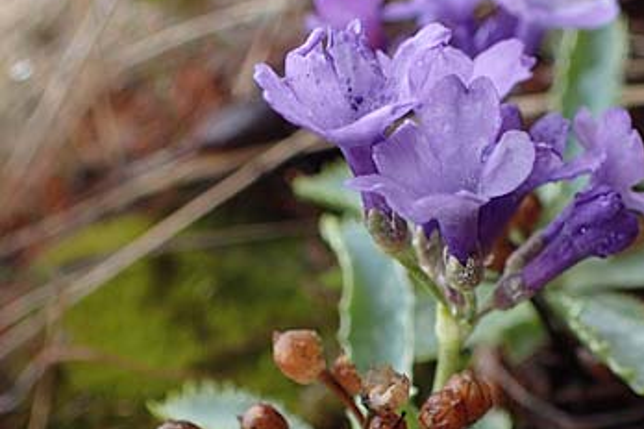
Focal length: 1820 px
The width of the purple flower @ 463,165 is 1.6 cm.
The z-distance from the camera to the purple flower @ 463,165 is 14.1 cm.
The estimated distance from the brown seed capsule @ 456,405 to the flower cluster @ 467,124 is 2.3 cm.
